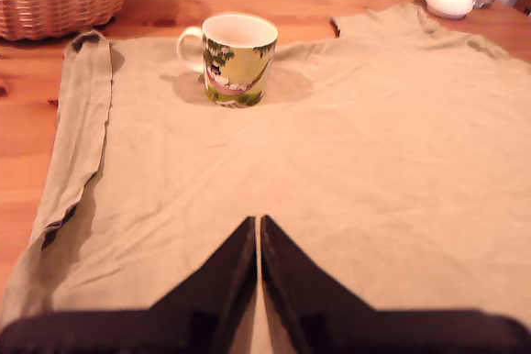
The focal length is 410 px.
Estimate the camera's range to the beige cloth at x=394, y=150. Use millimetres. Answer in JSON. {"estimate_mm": 434}
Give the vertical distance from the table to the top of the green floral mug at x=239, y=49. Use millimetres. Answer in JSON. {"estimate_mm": 80}
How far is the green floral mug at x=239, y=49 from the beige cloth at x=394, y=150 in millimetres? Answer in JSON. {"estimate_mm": 193}
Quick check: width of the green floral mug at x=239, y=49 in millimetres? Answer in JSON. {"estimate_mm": 106}
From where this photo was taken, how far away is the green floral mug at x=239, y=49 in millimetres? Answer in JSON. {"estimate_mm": 415}
